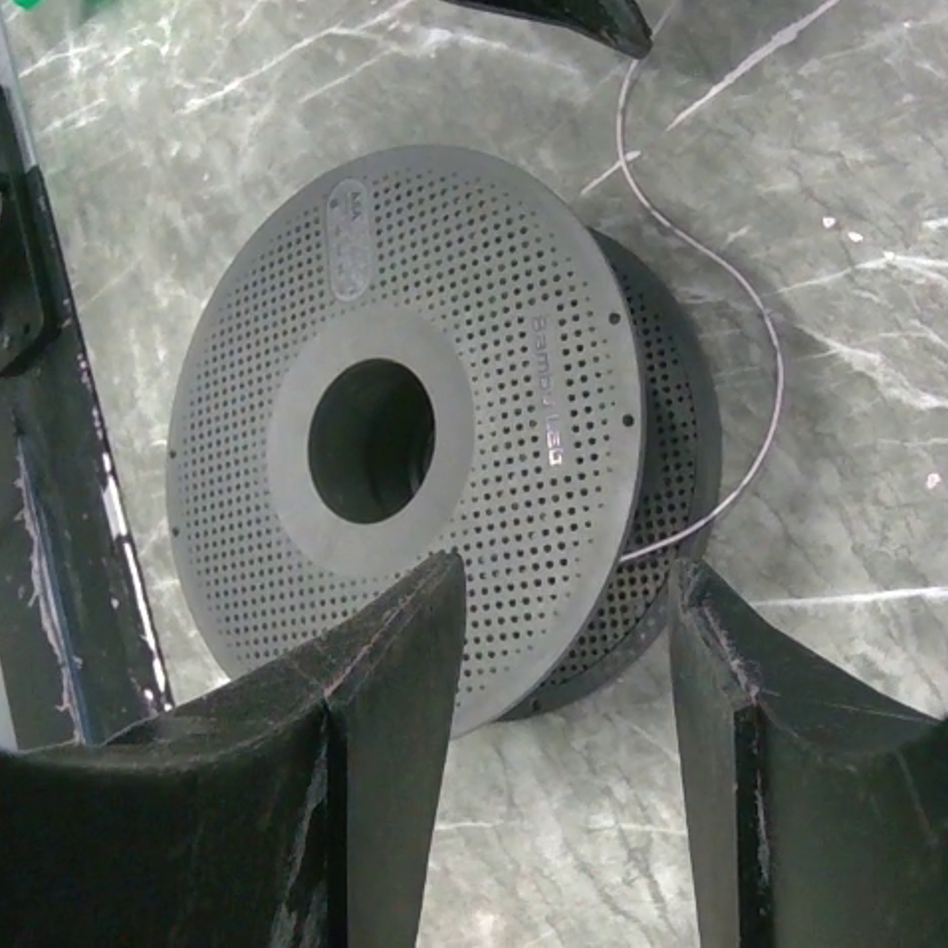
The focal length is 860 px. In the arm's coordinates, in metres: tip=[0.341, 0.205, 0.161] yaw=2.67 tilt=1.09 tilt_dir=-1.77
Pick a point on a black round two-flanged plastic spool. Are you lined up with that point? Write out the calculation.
Black round two-flanged plastic spool: at (492, 411)
Where the gripper would land if lowered vertically: (791, 590)
Gap right in the picture: about -0.072 m
Gap up in the picture: about 0.053 m
Picture right, in the arm's axes = (cos(yaw), sin(yaw)) = (cos(2.67), sin(2.67)) = (-0.891, 0.454)
Picture up, in the arm's axes = (-sin(yaw), cos(yaw)) = (-0.454, -0.891)
Move = gap right * picture right + gap up * picture up = -0.072 * (-0.891, 0.454) + 0.053 * (-0.454, -0.891) = (0.040, -0.080) m
New position = tip + move = (0.341, 0.205) + (0.040, -0.080) = (0.381, 0.125) m
Distance to move = sqrt(0.040^2 + (-0.080)^2) = 0.089 m
Lined up (within 0.02 m)? 0.089 >= 0.02, so no
